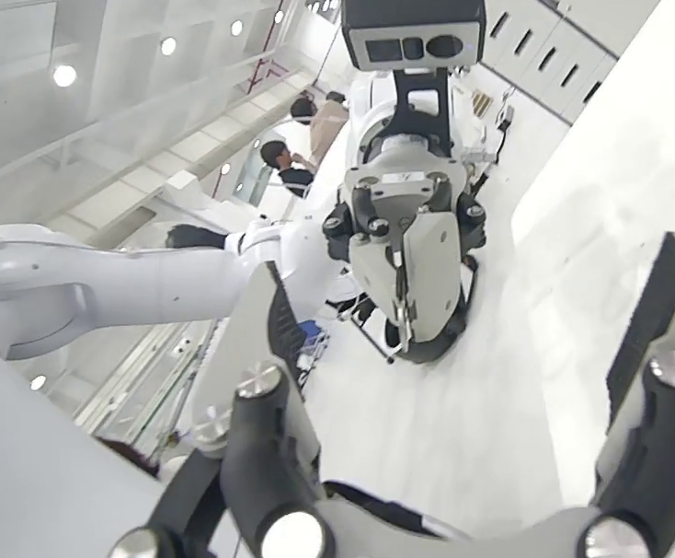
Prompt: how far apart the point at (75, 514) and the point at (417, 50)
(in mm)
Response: Straight line: 406 mm.

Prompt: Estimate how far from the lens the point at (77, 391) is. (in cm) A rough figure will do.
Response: 557 cm or so.

